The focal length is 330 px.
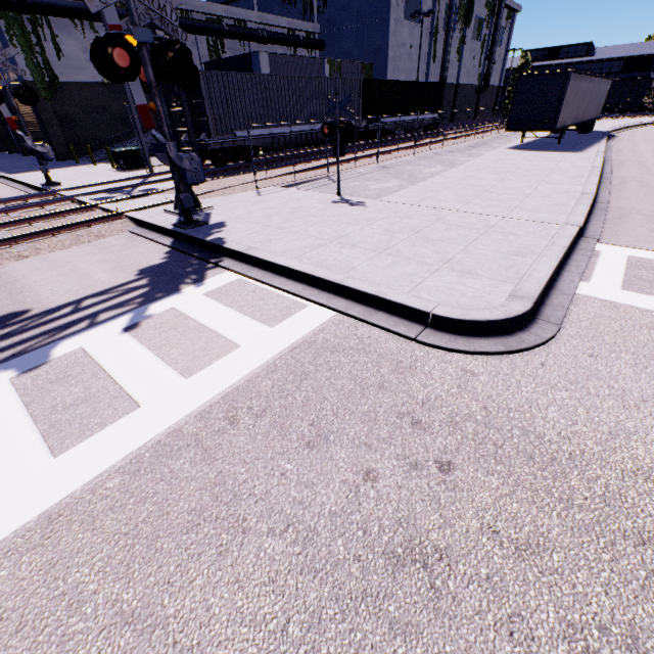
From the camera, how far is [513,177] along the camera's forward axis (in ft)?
40.8

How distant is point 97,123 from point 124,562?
3417 cm

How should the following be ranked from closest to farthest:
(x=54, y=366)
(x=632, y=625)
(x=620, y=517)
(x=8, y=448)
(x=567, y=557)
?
(x=632, y=625)
(x=567, y=557)
(x=620, y=517)
(x=8, y=448)
(x=54, y=366)

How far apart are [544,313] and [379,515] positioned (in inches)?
155

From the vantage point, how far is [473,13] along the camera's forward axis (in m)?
45.7

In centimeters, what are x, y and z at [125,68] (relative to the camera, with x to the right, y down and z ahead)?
(-398, -509, 645)

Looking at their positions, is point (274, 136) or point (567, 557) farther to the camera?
point (274, 136)

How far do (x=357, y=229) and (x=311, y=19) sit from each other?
44.5 metres

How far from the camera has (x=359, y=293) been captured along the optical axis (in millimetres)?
5258

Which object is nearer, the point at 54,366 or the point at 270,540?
the point at 270,540

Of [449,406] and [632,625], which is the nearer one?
[632,625]

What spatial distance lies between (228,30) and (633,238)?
122 feet

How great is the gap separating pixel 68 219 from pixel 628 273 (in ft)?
47.8

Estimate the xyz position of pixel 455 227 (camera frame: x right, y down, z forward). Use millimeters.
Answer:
(3020, -2346, 7699)

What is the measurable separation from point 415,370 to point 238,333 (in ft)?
8.37

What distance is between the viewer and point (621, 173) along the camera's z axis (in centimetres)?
1360

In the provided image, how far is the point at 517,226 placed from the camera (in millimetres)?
7574

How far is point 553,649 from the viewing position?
192 cm

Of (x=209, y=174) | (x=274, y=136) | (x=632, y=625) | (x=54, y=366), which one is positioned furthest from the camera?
(x=274, y=136)

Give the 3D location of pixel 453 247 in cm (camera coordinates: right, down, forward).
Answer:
(255, -160, 661)

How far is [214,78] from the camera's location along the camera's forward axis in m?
14.9

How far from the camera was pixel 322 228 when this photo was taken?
8.05 meters

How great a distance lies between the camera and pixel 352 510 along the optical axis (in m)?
2.62
